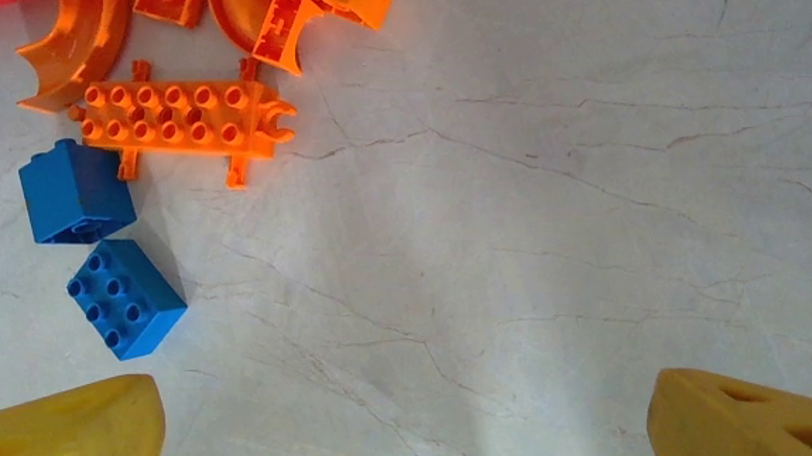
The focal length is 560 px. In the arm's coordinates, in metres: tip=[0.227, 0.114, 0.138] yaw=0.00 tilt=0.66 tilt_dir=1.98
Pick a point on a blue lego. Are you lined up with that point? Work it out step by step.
Blue lego: pixel (78, 202)
Spot straight below the gripper: (501, 328)
Offset right in the image ≈ -0.182 m
Offset up in the image ≈ 0.054 m
Image right, in the arm's axes = (cos(yaw), sin(yaw)) = (cos(0.00), sin(0.00)) = (1.000, 0.000)
Image up, in the arm's axes = (-sin(yaw), cos(yaw)) = (0.000, 1.000)
Move = offset right × image right + offset up × image up = -0.182 × (1.000, 0.000) + 0.054 × (0.000, 1.000) = (-0.182, 0.054) m
New position = tip + move = (0.227, 0.114) + (-0.182, 0.054) = (0.045, 0.168) m
Length of the move = √((-0.182)² + 0.054²) = 0.190 m
Lined up (within 0.02 m)? 0.190 ≥ 0.02, so no
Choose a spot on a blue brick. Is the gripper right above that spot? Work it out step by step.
Blue brick: pixel (122, 291)
Spot straight below the gripper: (501, 328)
Offset right in the image ≈ -0.164 m
Offset up in the image ≈ 0.015 m
Image right, in the arm's axes = (cos(yaw), sin(yaw)) = (cos(0.00), sin(0.00)) = (1.000, 0.000)
Image up, in the arm's axes = (-sin(yaw), cos(yaw)) = (0.000, 1.000)
Move = offset right × image right + offset up × image up = -0.164 × (1.000, 0.000) + 0.015 × (0.000, 1.000) = (-0.164, 0.015) m
New position = tip + move = (0.227, 0.114) + (-0.164, 0.015) = (0.063, 0.129) m
Length of the move = √((-0.164)² + 0.015²) = 0.165 m
Lined up (within 0.02 m)? 0.165 ≥ 0.02, so no
